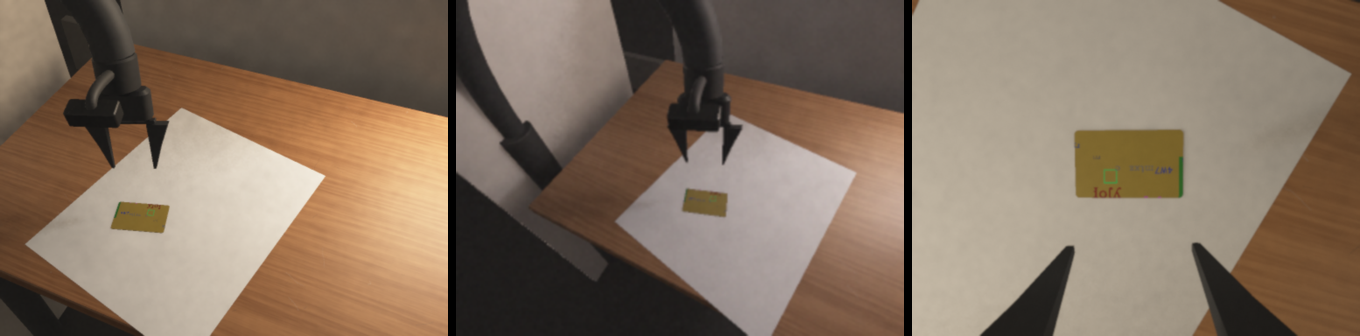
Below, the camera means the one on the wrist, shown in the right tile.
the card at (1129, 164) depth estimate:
22 centimeters.
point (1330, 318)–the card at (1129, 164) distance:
20 centimeters.
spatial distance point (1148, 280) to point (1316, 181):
15 centimeters.
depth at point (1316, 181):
22 centimeters.
